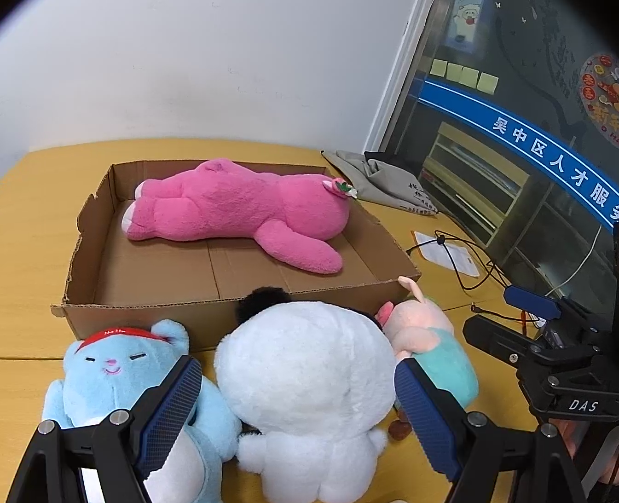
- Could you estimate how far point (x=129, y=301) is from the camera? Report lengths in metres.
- 0.296 metres
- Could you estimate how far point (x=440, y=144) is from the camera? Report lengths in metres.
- 0.936 metres
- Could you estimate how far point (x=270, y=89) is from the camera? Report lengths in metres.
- 0.833 metres
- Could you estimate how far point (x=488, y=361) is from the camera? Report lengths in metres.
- 0.406 metres
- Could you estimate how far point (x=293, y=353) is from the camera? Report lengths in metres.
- 0.189 metres
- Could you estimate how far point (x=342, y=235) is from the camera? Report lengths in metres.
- 0.562 metres
